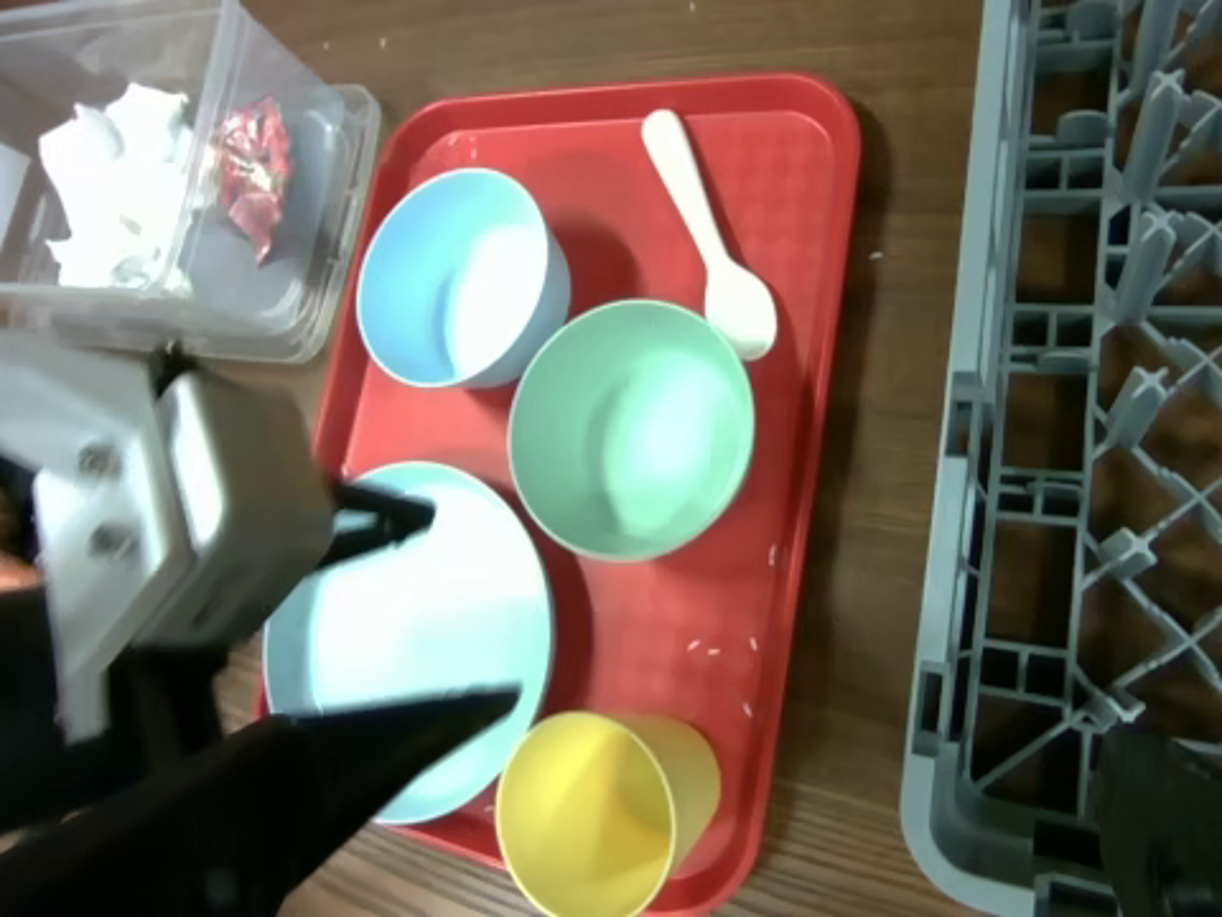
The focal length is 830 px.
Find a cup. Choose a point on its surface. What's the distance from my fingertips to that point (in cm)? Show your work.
Where the fingertips would meet: at (700, 759), depth: about 9.5 cm
Cup: at (612, 780), depth: about 36.5 cm
Forward = object depth - fingertip depth = 36.5 - 9.5 = 27.0 cm
Right of the fingertips: about -4.0 cm
Down from the fingertips: about 10.9 cm
Straight-line distance = sqrt(forward^2 + right^2 + down^2) = sqrt(27.0^2 + (-4.0)^2 + 10.9^2) = 29.4 cm
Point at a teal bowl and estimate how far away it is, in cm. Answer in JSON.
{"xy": [635, 406], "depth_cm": 42.4}
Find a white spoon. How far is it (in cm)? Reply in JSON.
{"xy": [742, 309], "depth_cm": 40.9}
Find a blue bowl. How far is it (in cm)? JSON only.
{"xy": [464, 271], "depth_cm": 47.6}
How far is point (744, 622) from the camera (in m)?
0.39
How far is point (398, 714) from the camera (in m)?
0.21
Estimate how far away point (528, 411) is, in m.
0.40
